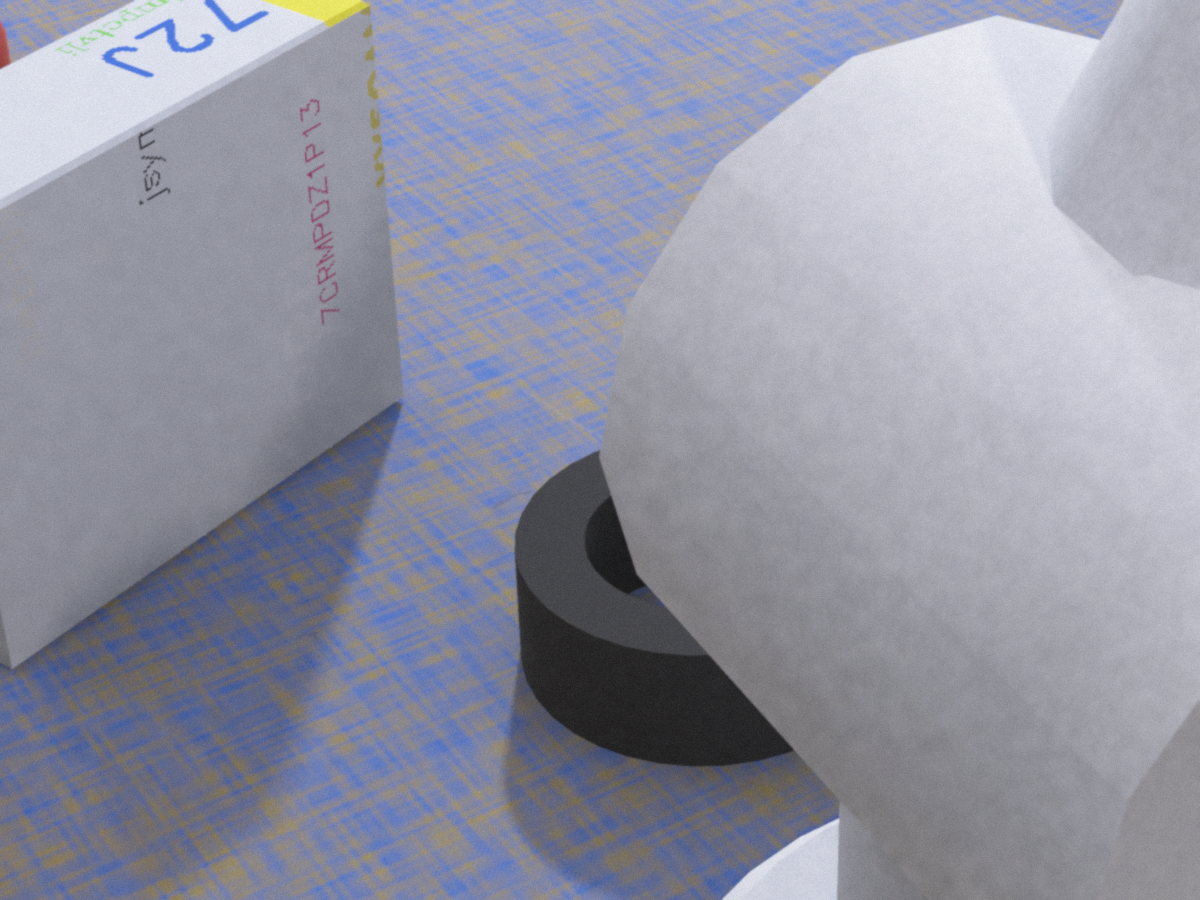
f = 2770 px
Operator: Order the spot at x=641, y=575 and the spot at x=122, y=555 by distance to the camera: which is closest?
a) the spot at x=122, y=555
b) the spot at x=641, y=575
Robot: b)
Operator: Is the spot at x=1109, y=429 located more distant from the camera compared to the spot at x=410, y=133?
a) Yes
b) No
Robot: b)
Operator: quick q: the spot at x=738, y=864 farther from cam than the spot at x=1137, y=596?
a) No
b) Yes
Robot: b)
